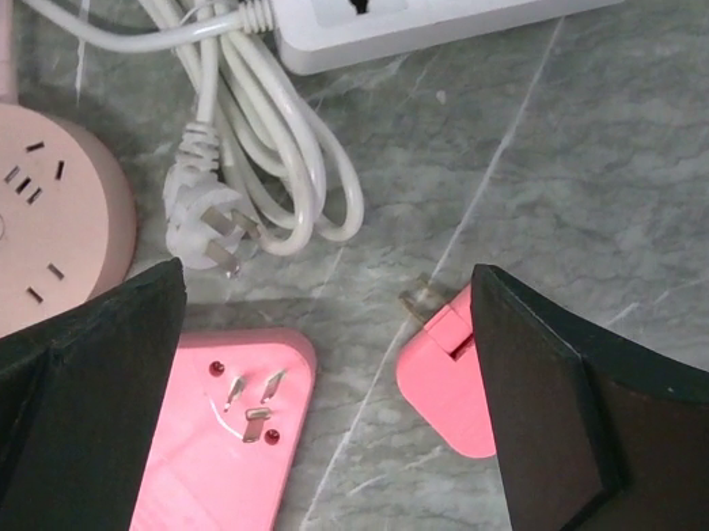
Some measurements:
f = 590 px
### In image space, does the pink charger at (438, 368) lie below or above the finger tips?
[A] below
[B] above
A

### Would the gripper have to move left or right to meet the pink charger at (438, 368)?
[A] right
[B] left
A

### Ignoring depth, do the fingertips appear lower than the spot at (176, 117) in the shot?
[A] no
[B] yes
B

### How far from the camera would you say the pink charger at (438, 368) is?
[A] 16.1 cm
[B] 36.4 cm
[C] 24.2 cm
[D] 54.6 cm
C

